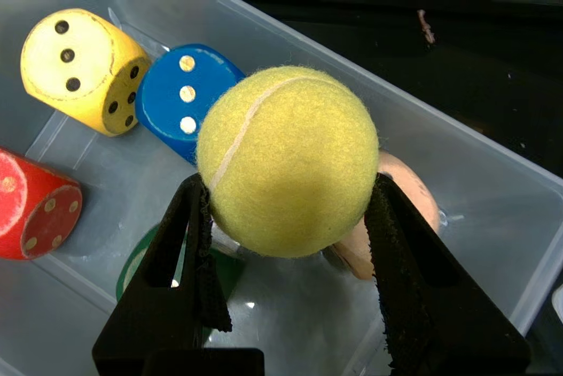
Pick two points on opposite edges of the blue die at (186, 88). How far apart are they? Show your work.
Actual size ≈ 5.0 cm
Edge pixels: (159, 137), (210, 48)
Size in pixels = √((210 − 159)² + (137 − 48)²) = 103 px
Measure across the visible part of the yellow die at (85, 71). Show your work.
Actual size ≈ 4.9 cm
Edge pixels: (64, 112), (111, 24)
Size in pixels = √((111 − 64)² + (112 − 24)²) = 100 px
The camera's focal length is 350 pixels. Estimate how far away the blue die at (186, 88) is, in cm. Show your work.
Depth = focal length × actual size ÷ size in pixels = 350 × 5.0 ÷ 103 = 17.0 cm
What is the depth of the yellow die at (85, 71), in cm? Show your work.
Depth = focal length × actual size ÷ size in pixels = 350 × 4.9 ÷ 100 = 17.2 cm
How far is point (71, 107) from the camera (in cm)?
16.8
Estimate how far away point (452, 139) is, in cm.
14.9
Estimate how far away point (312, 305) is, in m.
0.201
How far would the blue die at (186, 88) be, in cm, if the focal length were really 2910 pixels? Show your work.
Depth = focal length × actual size ÷ size in pixels = 2910 × 5.0 ÷ 103 = 141.3 cm
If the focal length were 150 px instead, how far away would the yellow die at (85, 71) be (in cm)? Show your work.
Depth = focal length × actual size ÷ size in pixels = 150 × 4.9 ÷ 100 = 7.3 cm
